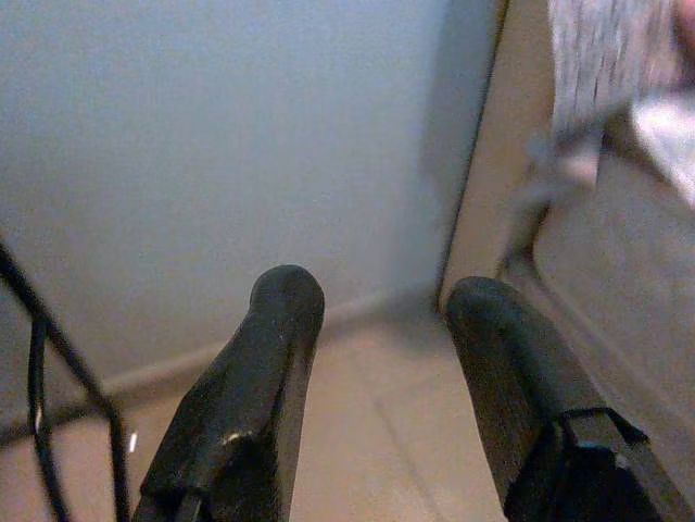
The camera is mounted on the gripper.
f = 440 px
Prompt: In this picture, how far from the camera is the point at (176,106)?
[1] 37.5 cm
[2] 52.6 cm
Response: [2]

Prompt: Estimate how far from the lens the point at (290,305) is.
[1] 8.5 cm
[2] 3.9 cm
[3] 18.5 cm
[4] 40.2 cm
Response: [1]

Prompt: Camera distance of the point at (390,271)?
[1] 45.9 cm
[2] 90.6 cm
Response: [2]

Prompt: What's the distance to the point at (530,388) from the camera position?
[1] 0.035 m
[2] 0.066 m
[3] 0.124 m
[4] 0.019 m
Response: [2]

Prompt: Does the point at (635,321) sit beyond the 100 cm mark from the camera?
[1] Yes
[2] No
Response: [2]

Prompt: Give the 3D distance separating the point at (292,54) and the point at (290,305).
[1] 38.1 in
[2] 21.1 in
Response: [2]

